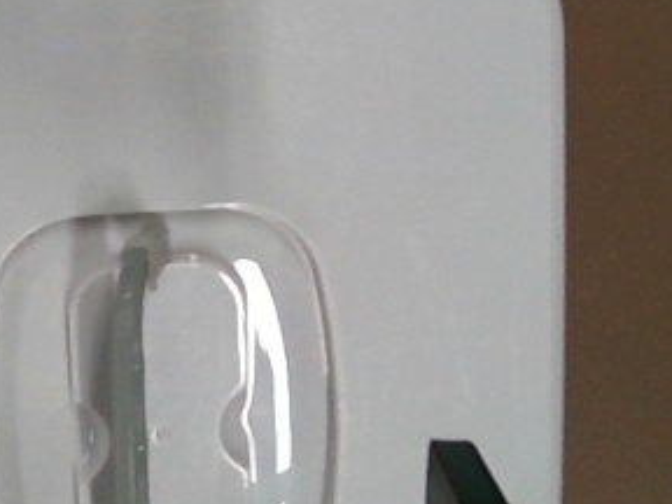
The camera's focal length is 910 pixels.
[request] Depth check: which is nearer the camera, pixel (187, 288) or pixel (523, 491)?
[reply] pixel (187, 288)
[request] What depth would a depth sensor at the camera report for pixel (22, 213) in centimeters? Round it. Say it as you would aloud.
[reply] twenty-three centimetres
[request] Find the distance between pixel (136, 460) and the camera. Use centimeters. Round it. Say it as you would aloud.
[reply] twenty-five centimetres
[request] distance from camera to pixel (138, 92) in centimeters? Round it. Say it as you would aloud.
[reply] twenty-three centimetres
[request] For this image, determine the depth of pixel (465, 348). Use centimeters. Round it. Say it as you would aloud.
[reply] twenty-seven centimetres
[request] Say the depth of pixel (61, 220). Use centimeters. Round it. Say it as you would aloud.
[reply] twenty-three centimetres
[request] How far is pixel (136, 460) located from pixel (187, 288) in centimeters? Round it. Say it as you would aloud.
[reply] five centimetres
